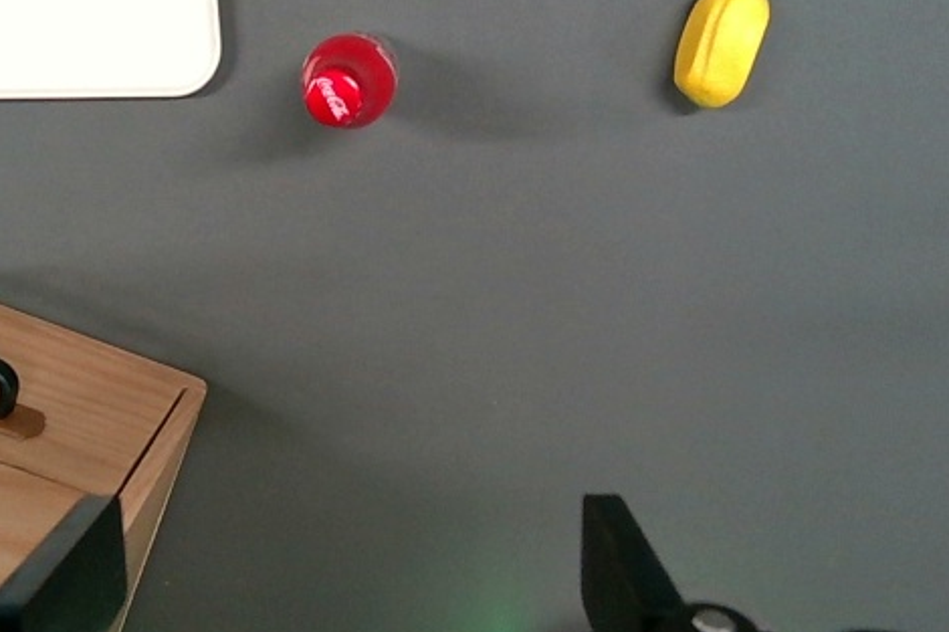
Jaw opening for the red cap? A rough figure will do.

1 in

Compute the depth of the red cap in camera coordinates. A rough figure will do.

14 in

